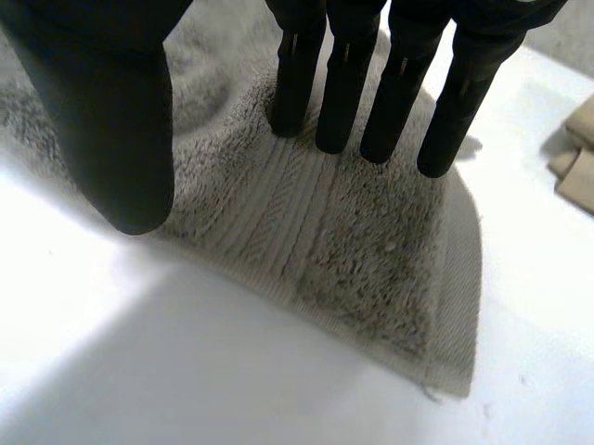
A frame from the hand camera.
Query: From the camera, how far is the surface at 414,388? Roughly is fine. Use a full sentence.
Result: From where the picture was taken, the surface at 414,388 is about 12 centimetres away.
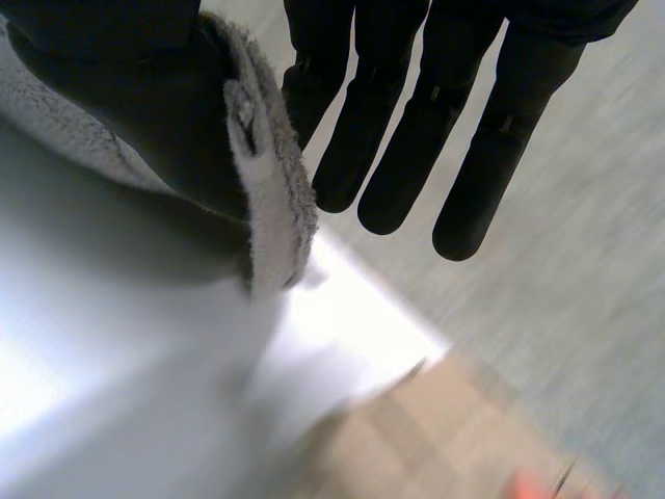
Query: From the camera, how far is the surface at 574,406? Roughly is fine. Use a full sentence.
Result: From where the picture was taken, the surface at 574,406 is about 52 centimetres away.
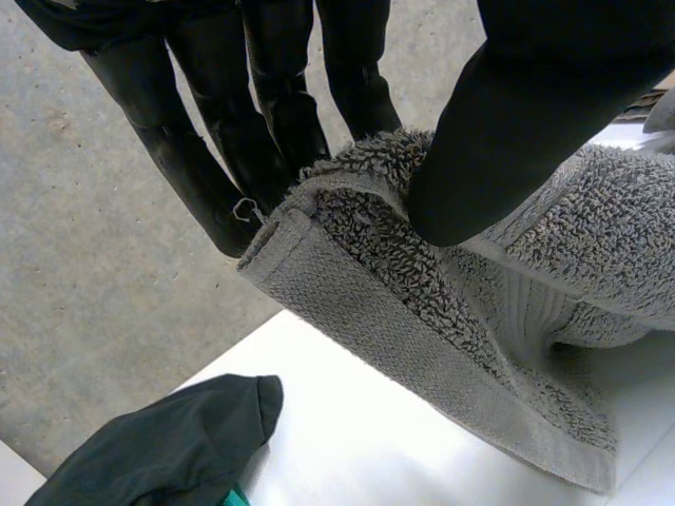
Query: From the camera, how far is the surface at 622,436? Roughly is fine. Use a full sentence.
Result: From where the picture was taken, the surface at 622,436 is about 25 centimetres away.
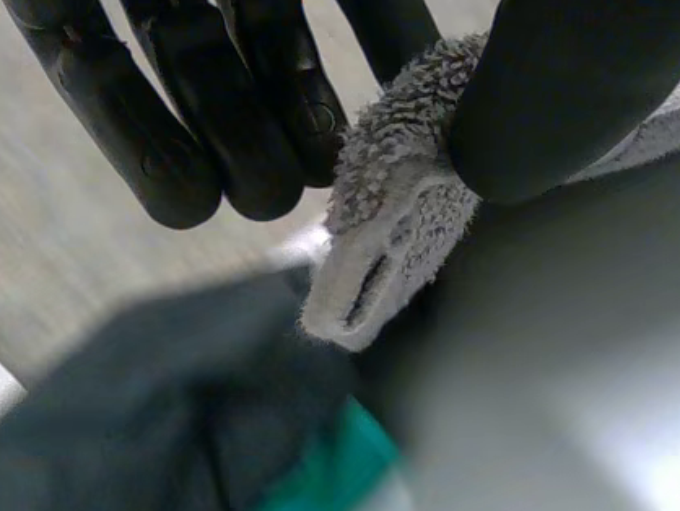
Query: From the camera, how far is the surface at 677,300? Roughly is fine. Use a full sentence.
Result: From where the picture was taken, the surface at 677,300 is about 24 centimetres away.
